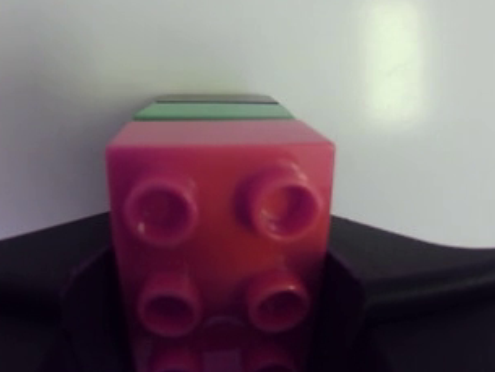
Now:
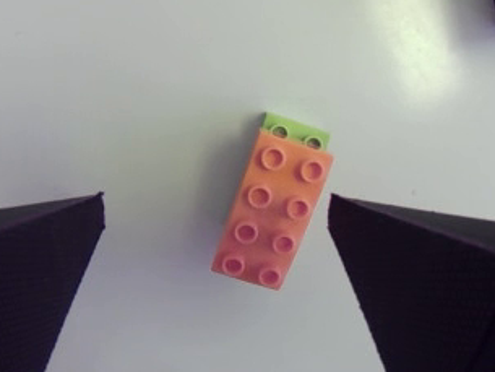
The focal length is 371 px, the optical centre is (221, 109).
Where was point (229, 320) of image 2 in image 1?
out of view
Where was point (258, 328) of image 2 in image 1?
hidden
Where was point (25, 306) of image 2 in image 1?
on the gripper
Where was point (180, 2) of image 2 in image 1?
out of view
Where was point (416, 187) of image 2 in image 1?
hidden
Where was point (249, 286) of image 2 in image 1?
hidden
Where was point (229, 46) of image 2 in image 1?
out of view
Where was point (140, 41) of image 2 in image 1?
out of view
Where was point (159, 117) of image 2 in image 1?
out of view
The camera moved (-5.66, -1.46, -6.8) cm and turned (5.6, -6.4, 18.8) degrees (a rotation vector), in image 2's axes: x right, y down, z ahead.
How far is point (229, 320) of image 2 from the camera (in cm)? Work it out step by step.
Same point in image 1: out of view, so can't triangulate
Estimated depth ≈ 18.6 cm
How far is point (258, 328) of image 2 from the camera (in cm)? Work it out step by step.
Same point in image 1: hidden, so can't triangulate
Estimated depth ≈ 18.5 cm
